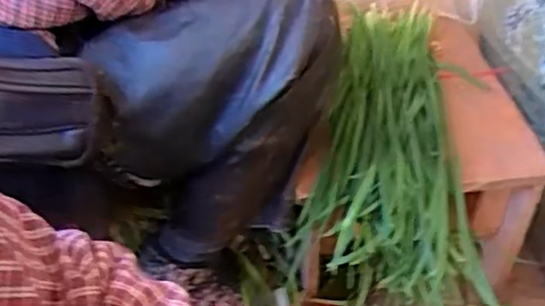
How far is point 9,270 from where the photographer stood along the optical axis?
0.952 ft

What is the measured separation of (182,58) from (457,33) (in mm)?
531

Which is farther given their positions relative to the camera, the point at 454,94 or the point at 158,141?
the point at 454,94

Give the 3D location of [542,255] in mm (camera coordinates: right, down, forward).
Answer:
(407, 155, 1016)

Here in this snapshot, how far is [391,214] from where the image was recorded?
73.9 cm

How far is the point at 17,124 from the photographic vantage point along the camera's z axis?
0.619 metres

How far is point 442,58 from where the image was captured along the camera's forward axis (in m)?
0.998

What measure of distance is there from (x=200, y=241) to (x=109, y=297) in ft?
1.392

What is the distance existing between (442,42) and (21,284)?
841 mm

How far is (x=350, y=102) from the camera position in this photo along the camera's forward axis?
887 millimetres

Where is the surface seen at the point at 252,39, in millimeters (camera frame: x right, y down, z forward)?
(-19, -109, 669)

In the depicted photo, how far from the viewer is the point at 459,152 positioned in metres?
0.849

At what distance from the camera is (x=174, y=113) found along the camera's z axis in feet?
2.237

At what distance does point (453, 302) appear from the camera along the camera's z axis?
3.291ft

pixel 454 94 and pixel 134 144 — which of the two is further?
pixel 454 94

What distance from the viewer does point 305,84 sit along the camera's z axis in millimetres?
696

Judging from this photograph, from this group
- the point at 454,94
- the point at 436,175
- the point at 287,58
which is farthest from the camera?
the point at 454,94

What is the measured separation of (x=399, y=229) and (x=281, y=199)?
155 mm

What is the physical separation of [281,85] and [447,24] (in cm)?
49.5

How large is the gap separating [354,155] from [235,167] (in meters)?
0.191

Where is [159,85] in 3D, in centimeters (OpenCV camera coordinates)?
(-11.1, -6.6, 68.4)

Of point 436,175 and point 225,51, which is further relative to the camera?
point 436,175

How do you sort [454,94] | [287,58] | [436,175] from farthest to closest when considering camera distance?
[454,94]
[436,175]
[287,58]
